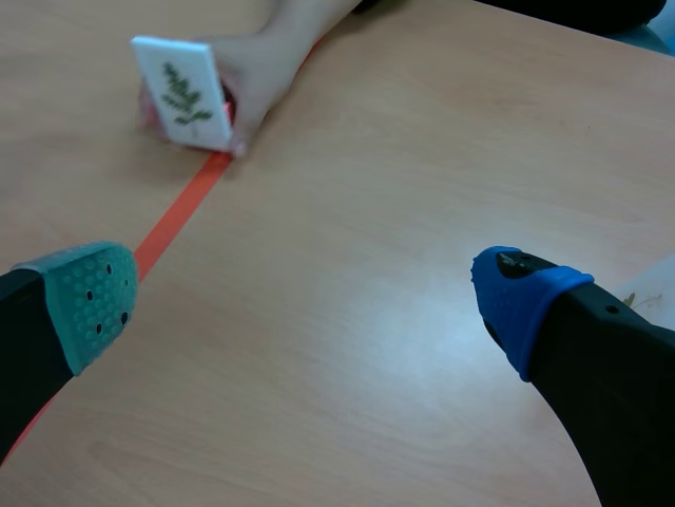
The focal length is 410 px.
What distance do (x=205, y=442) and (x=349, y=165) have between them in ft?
0.831

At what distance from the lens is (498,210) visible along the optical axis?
1.209 ft

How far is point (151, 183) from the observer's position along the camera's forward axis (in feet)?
1.176

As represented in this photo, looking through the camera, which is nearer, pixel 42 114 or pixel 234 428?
pixel 234 428

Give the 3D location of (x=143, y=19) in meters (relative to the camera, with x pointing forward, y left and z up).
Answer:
(0.476, 0.234, 0.271)

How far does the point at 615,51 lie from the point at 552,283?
0.579 metres

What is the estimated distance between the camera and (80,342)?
0.293 feet

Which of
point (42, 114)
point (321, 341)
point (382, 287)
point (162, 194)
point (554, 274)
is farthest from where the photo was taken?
point (42, 114)

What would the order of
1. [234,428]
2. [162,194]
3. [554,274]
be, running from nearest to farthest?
[554,274] < [234,428] < [162,194]

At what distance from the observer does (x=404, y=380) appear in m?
0.288

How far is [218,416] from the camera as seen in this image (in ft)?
0.877

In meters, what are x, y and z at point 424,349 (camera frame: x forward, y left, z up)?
(0.300, -0.058, -0.071)

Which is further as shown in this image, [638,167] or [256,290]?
[638,167]

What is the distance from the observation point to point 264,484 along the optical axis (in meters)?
0.250

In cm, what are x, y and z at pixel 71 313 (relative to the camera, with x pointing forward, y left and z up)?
(8.6, 5.8, -1.3)

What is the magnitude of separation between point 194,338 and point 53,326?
22.1 centimetres

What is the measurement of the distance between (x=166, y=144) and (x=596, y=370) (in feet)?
1.289

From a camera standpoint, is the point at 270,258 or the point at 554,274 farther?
the point at 270,258

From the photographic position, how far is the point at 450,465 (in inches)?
10.33

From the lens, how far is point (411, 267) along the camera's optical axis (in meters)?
0.334

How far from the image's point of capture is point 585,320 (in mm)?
75

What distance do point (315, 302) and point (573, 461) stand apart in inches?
8.02

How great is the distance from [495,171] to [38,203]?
1.327ft
